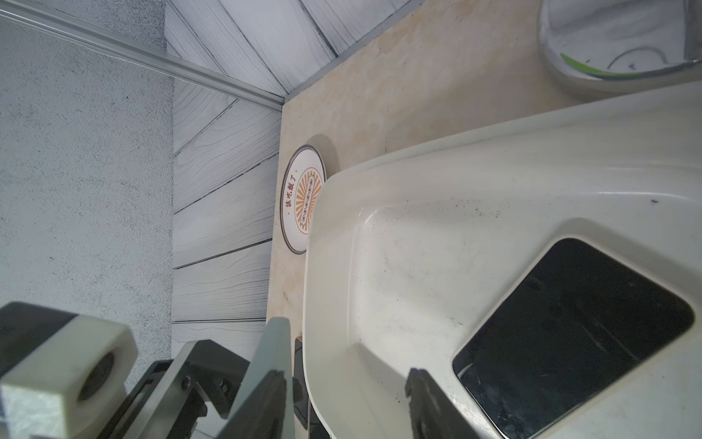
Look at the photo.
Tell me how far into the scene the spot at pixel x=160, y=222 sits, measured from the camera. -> 0.576 meters
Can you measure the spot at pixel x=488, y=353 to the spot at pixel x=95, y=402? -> 0.239 meters
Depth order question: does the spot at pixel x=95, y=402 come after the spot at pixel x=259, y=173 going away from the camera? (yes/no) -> no
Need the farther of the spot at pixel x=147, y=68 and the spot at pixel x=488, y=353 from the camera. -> the spot at pixel x=147, y=68
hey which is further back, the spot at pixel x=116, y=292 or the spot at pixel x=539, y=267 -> the spot at pixel x=116, y=292
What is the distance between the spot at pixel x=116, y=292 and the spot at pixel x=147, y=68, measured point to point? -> 0.459 meters
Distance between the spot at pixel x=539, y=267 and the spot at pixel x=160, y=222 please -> 0.702 meters
